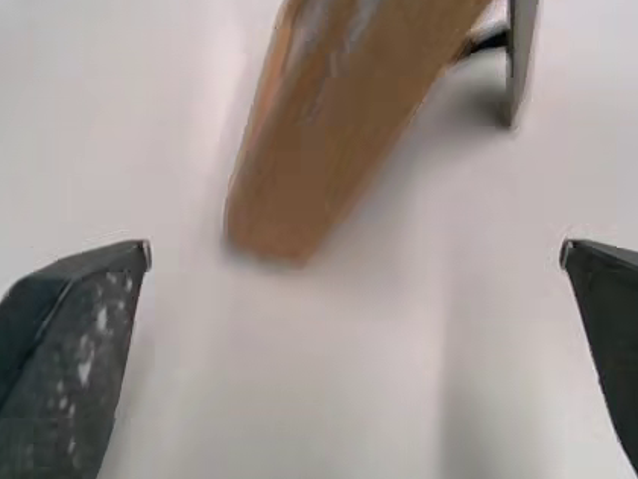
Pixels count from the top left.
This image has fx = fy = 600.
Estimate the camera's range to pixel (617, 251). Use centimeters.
9.3

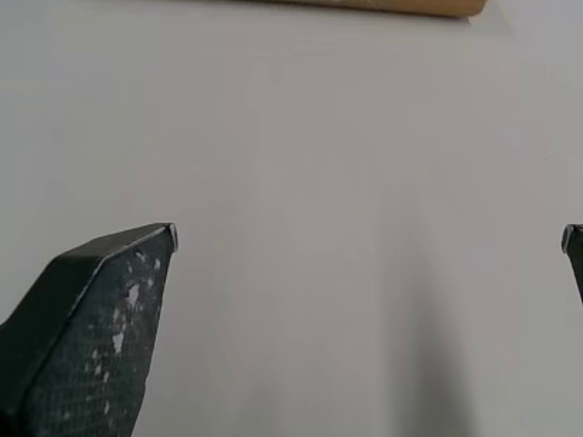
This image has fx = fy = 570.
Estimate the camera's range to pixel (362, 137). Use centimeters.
17.4

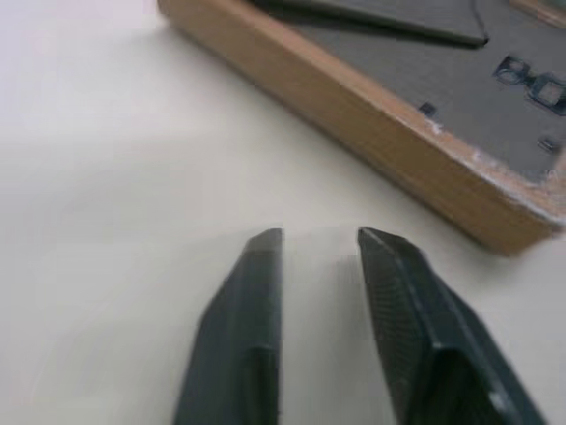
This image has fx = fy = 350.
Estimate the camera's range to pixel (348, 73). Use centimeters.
11.2

